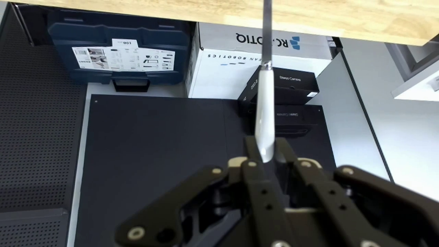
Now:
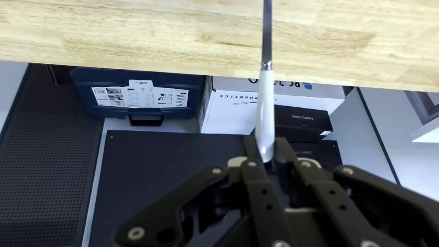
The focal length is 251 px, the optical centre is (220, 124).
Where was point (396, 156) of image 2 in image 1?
[377, 121]
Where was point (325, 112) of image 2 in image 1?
[312, 73]
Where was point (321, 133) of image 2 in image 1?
[308, 95]
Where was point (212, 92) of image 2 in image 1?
[200, 50]
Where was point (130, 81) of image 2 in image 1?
[113, 40]
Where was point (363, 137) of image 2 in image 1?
[347, 102]
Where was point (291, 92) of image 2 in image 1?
[280, 52]
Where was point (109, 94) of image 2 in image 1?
[91, 56]
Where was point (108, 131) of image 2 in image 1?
[92, 95]
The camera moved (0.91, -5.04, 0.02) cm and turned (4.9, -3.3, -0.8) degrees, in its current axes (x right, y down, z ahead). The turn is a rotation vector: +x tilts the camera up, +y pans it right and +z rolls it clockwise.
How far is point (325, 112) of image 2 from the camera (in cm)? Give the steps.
Same point in image 1: (312, 73)
Lens distortion: small
Corrected for the turn = (312, 73) rotated by (-4.9, 3.3, 0.8) degrees = (328, 96)
Parallax in y = 96 - 112 = -16 px
Pixels from centre = 96 - 124 = -28 px
Depth = (focal length · move down - pixels from centre · move ahead) / parallax = (251 · (-5.04) - (-28) · 0.02) / (-16) = (-1265.04 - (-0.56)) / (-16) = -1264.48 / (-16) = 79.0 cm
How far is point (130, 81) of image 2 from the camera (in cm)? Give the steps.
Same point in image 1: (113, 40)
Lens distortion: small
Corrected for the turn = (113, 40) rotated by (-4.9, 3.3, 0.8) degrees = (133, 64)
Parallax in y = 64 - 81 = -17 px
Pixels from centre = 64 - 124 = -60 px
Depth = (focal length · move down - pixels from centre · move ahead) / parallax = (251 · (-5.04) - (-60) · 0.02) / (-17) = (-1265.04 - (-1.2)) / (-17) = -1263.84 / (-17) = 74.3 cm
